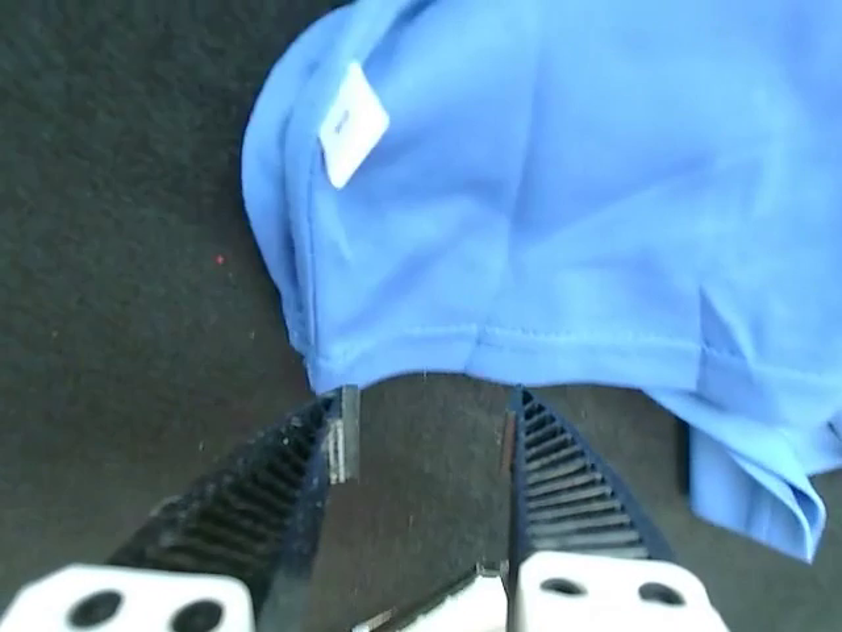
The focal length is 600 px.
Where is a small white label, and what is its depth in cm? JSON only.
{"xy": [353, 121], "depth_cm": 13.8}
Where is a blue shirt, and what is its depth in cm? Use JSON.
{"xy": [592, 198], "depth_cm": 16.2}
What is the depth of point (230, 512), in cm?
9.0
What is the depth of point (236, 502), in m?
0.092
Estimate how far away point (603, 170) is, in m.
0.158
